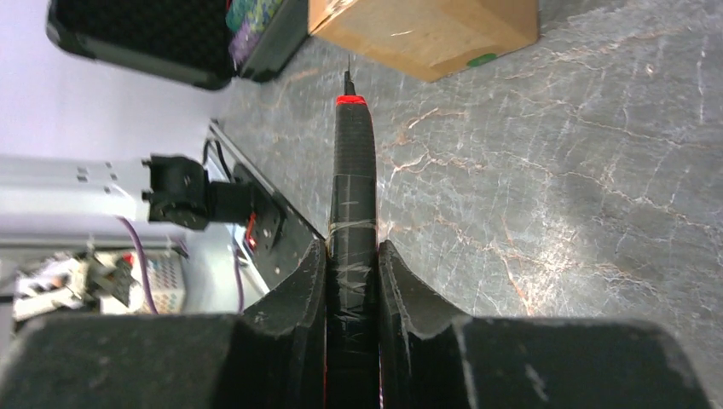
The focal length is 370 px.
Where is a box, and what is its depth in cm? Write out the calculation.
Pixel: (430, 37)
Opposite edges: (329, 40), (535, 40)
Size in pixels = 535 - 329 = 206 px
Actual size ≈ 13.5 cm
Distance from the camera = focal length · actual size / size in pixels = 370 · 13.5 / 206 = 24.2 cm
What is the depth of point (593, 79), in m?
0.212
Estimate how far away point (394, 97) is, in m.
0.343
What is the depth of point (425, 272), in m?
0.297
